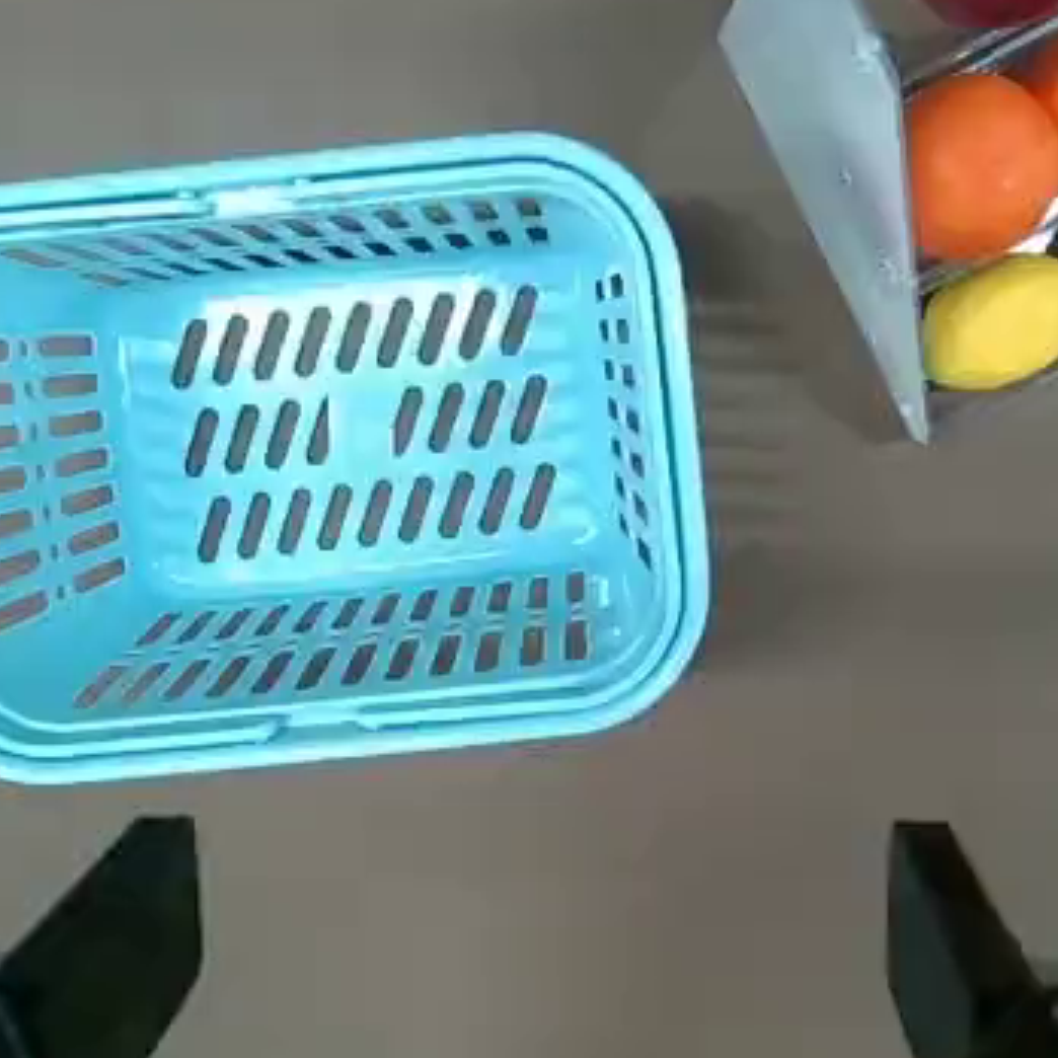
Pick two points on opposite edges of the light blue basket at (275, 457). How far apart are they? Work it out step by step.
True size ≈ 23.0 cm
Edges: (244, 161), (302, 757)
Size in the image = sqrt((302 - 244)^2 + (757 - 161)^2) = 599 px
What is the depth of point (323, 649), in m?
0.54
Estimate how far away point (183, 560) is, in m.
0.63
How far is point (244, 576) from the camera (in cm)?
63.5
